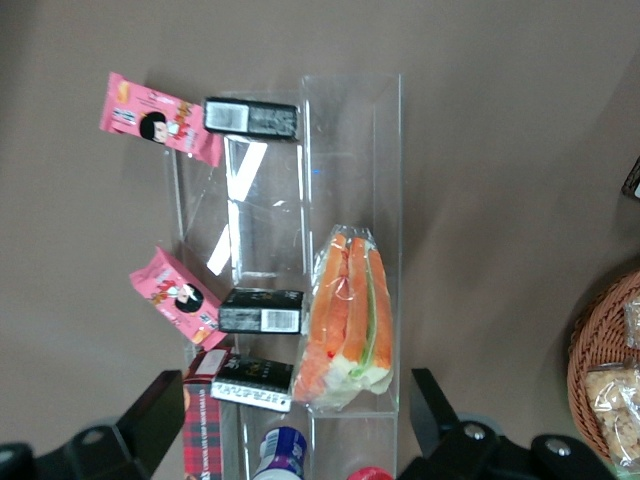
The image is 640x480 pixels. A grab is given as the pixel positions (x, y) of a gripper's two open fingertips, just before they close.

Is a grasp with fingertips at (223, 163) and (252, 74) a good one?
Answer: Yes

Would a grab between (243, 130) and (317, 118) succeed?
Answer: No

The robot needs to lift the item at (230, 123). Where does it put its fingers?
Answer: [[255, 152], [260, 92]]

